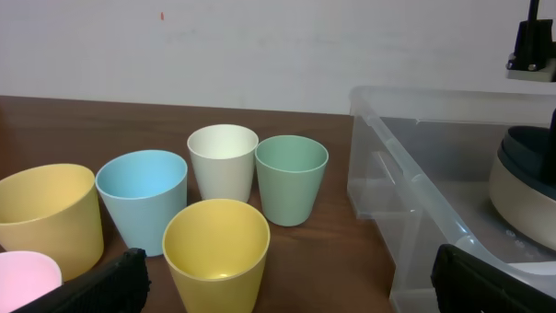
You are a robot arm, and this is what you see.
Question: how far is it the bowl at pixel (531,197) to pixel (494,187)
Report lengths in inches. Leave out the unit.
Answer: 2

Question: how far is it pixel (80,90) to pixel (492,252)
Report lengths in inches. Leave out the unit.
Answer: 28

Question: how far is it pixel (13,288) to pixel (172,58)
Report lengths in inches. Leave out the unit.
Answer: 18

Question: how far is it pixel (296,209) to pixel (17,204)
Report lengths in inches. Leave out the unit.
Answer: 10

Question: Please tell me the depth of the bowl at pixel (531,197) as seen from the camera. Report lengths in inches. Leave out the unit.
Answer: 12

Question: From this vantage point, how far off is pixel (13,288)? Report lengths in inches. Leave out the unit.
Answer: 8

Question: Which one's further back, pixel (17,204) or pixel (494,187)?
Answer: pixel (494,187)

